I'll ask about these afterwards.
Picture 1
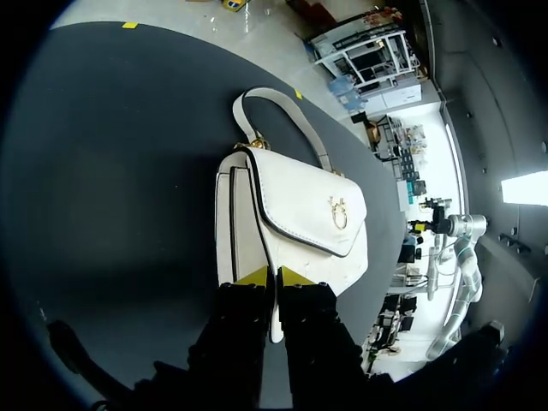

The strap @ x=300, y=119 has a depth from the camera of 23 cm.
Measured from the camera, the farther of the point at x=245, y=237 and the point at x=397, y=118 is the point at x=397, y=118.
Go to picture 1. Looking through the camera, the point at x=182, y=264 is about 11 cm away.
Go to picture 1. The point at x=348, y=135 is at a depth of 43 cm.
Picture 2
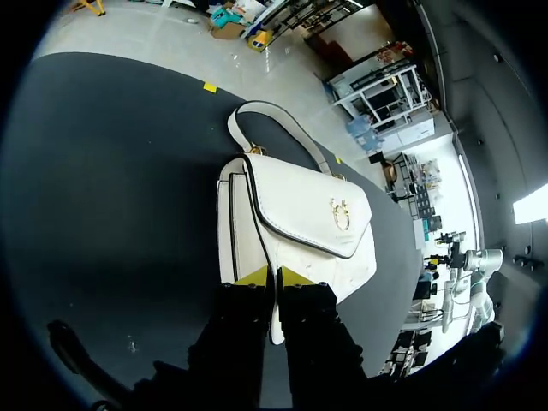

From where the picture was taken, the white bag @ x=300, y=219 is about 14 cm away.
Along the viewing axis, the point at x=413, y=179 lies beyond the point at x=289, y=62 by 205 cm.
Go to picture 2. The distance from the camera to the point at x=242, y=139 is 18 cm.
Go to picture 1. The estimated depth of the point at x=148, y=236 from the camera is 10 cm.
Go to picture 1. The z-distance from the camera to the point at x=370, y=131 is 462 cm.
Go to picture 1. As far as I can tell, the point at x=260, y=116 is 19 cm from the camera.
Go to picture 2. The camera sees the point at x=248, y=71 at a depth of 151 cm.
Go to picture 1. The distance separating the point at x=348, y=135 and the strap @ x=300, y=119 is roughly 26 cm.
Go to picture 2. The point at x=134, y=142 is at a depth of 11 cm.
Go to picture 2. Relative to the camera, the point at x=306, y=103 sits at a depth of 222 cm.
